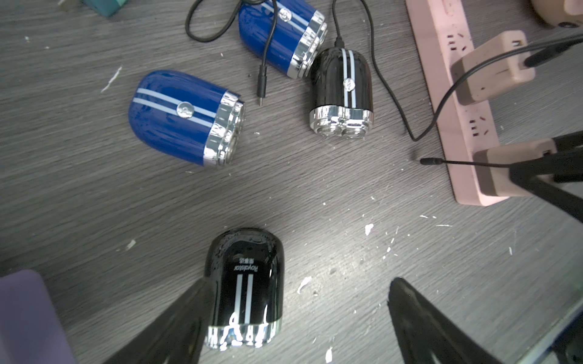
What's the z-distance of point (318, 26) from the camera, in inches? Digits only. 6.6
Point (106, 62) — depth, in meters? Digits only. 0.154
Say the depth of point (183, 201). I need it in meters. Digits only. 0.157
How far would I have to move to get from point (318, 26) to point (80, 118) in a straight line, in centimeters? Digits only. 19.0
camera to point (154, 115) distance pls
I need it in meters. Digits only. 0.128
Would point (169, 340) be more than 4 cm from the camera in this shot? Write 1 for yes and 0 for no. 1
